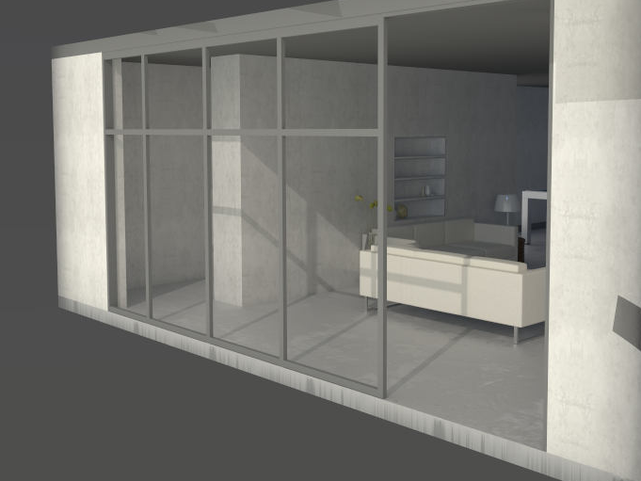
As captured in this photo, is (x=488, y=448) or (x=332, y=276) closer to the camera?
(x=488, y=448)

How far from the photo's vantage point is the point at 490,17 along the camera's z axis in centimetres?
539

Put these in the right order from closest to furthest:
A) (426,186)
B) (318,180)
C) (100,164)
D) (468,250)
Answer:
(100,164) < (318,180) < (468,250) < (426,186)

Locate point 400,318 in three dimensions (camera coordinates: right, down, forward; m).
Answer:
(0.75, 0.73, 7.84)

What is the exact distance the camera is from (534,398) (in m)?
5.50

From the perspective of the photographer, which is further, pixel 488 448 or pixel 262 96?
pixel 262 96

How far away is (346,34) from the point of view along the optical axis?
6.39m

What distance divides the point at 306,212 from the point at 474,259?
2.30 meters

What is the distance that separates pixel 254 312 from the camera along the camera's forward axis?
813 centimetres

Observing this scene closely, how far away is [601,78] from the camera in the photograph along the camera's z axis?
412cm

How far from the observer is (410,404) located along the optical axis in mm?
5423

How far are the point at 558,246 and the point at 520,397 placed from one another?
1.50 metres

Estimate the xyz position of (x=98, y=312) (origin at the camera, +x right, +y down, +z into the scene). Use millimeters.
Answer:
(-2201, 714, 8422)

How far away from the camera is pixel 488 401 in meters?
5.46

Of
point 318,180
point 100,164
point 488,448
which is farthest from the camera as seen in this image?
point 318,180

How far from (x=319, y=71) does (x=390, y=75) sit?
1.09 m

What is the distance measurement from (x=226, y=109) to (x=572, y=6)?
469 cm

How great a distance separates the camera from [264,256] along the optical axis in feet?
28.1

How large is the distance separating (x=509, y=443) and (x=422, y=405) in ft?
2.48

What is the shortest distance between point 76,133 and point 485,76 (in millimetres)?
5215

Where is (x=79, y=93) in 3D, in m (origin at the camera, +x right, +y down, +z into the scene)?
(-2.40, -1.47, 8.34)

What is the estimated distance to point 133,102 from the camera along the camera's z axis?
9.20m

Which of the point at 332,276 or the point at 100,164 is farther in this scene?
the point at 332,276
